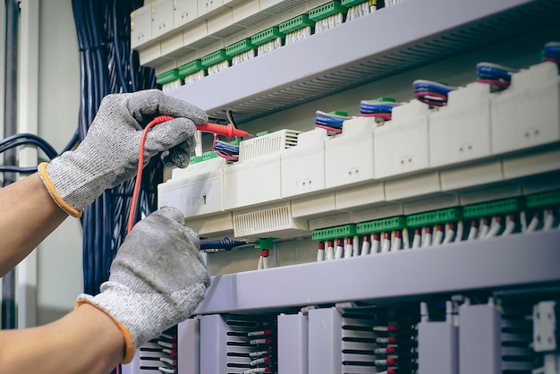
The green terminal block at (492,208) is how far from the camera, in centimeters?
121.6 cm from the camera.
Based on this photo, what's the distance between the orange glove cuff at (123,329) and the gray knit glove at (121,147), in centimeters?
Approximately 25.2 cm.
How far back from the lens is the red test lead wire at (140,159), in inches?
The depth is 54.1 in.
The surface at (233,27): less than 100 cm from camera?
No
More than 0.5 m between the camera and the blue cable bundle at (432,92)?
Yes
